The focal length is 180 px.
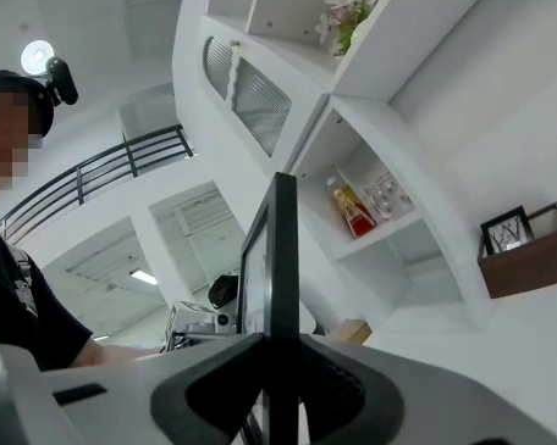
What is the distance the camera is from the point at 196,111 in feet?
5.509

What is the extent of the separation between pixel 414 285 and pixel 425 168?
0.395 meters

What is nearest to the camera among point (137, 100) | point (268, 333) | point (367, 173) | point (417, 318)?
point (268, 333)

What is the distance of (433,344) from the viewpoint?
247mm

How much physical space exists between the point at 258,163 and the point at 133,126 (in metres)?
4.027

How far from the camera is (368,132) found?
0.275 m

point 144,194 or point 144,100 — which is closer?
point 144,194

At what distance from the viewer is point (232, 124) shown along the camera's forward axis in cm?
59.6

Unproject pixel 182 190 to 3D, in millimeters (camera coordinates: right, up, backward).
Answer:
(-1065, 371, -1943)

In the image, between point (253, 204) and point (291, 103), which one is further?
point (253, 204)

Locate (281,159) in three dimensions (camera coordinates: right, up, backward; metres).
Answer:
(0.007, 0.162, -0.462)

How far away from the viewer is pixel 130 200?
1.721 meters

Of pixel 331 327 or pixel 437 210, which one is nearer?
pixel 437 210

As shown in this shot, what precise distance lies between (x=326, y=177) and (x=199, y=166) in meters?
1.992

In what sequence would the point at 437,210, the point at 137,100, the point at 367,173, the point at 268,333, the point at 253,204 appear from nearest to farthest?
1. the point at 268,333
2. the point at 437,210
3. the point at 367,173
4. the point at 253,204
5. the point at 137,100

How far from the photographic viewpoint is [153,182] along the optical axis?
1.891 m

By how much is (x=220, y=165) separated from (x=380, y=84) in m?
1.550

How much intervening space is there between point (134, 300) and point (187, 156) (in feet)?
11.364

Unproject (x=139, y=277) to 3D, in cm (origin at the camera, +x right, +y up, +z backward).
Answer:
(-245.2, -90.4, -272.1)

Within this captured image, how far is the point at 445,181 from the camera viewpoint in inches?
12.46

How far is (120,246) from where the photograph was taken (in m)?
2.347

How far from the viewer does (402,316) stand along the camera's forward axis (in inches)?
15.71

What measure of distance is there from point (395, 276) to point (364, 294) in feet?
0.479
